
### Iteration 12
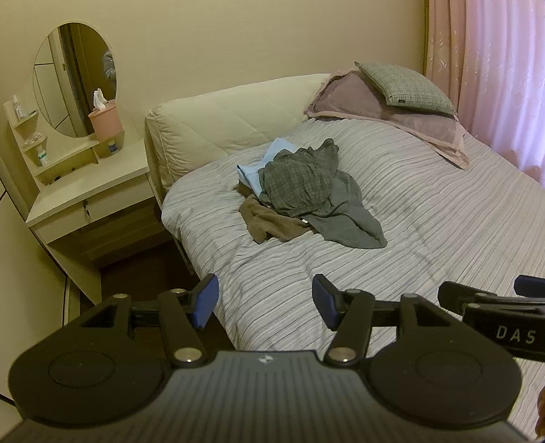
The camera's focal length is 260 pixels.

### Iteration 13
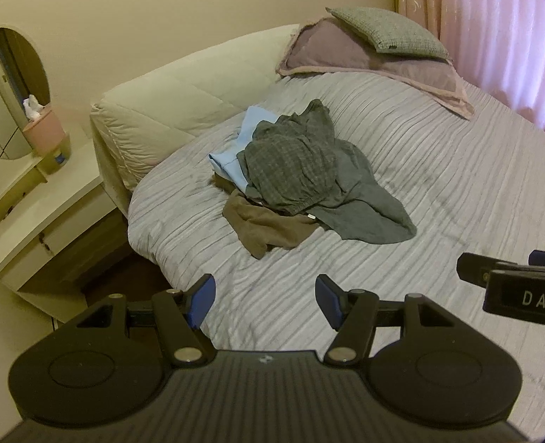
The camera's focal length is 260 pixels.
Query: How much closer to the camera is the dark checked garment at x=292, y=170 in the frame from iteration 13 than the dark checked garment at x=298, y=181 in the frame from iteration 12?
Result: 18.3 cm.
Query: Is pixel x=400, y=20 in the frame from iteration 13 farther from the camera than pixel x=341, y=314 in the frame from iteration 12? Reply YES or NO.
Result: YES.

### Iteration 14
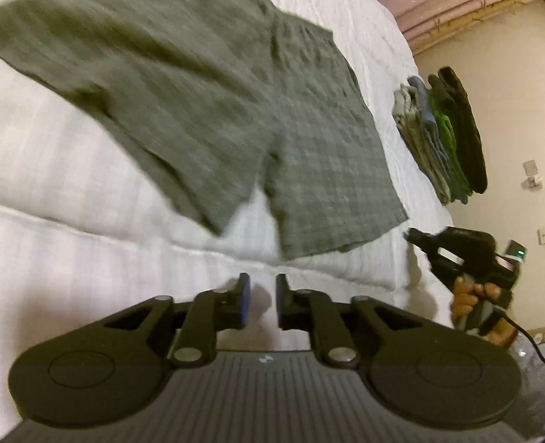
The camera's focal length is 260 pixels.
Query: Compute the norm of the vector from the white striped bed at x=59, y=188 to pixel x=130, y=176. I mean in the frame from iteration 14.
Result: About 4.2 cm.

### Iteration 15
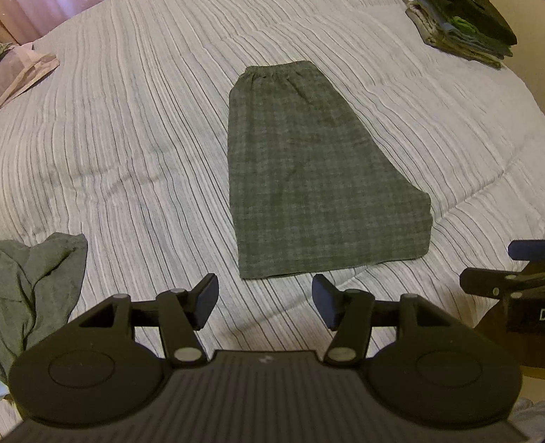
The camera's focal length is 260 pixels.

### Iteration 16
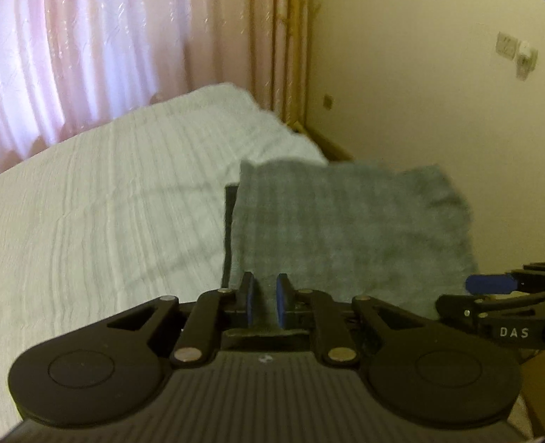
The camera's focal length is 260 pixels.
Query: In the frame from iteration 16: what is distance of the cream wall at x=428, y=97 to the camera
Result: About 82.8 cm.
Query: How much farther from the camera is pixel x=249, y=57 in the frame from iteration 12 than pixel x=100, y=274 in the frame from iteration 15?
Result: 71.2 cm.
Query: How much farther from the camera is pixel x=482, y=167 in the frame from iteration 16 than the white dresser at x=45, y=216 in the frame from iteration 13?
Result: 20.4 cm.
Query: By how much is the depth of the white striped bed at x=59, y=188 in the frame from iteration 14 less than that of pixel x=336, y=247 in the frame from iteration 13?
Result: 39.2 cm.
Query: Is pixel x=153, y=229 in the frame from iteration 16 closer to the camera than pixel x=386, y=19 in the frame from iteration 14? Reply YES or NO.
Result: YES.
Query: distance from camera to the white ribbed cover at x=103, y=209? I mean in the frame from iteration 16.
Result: About 44.1 cm.
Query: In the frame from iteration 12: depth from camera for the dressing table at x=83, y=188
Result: About 79.3 cm.
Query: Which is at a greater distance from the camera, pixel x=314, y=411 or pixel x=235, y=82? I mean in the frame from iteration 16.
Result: Pixel x=235, y=82.
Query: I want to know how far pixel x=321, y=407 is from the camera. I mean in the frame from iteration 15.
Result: About 4.4 cm.
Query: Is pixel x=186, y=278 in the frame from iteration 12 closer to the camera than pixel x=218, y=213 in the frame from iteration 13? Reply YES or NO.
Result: NO.
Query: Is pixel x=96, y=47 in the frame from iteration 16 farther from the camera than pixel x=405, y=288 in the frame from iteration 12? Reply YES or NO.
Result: YES.
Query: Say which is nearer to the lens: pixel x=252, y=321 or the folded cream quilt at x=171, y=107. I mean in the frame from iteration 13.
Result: Pixel x=252, y=321.
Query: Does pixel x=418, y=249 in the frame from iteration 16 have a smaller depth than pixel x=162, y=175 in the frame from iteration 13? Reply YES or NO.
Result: YES.
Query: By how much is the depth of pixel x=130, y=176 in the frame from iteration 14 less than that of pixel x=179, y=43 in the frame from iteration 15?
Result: 33.7 cm.
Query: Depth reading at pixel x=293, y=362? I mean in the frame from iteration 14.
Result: About 5.8 cm.
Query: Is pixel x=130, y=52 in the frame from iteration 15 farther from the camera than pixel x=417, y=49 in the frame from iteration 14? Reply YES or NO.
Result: NO.
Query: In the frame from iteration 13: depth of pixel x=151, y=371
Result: About 5.0 cm.
